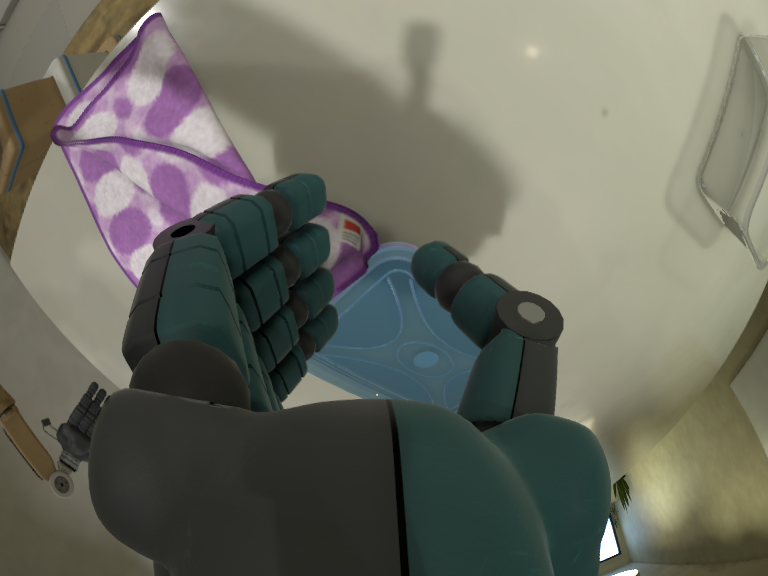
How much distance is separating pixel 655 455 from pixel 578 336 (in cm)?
507.4

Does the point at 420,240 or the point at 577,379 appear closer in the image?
the point at 420,240

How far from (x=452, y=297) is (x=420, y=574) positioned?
0.430ft

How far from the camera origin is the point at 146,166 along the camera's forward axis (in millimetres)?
162

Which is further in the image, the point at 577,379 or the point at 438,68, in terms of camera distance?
the point at 577,379

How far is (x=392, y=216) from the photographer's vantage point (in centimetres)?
22.0

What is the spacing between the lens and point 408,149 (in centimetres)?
18.9

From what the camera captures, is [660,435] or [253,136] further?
[660,435]

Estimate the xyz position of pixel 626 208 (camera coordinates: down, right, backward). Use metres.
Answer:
(-0.075, 0.229, -0.211)

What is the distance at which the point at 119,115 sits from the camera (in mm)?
142

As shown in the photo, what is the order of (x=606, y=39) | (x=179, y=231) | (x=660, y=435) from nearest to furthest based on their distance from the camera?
(x=179, y=231) < (x=606, y=39) < (x=660, y=435)

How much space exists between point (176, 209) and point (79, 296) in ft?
0.90

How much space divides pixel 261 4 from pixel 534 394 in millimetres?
252

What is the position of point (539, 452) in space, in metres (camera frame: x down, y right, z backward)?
(0.029, 0.027, -0.042)

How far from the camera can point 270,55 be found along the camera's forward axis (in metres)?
0.14

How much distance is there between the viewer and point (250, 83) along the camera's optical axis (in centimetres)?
15.4

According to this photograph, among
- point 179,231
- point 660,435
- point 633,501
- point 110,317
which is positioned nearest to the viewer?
point 179,231

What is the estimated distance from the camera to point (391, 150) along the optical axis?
0.622ft

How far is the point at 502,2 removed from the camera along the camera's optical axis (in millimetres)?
121

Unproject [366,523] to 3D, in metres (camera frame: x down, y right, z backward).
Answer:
(0.021, -0.002, -0.021)

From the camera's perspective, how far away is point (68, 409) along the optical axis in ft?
4.79

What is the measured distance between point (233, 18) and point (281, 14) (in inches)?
1.35

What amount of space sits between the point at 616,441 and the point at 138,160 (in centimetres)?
118.8
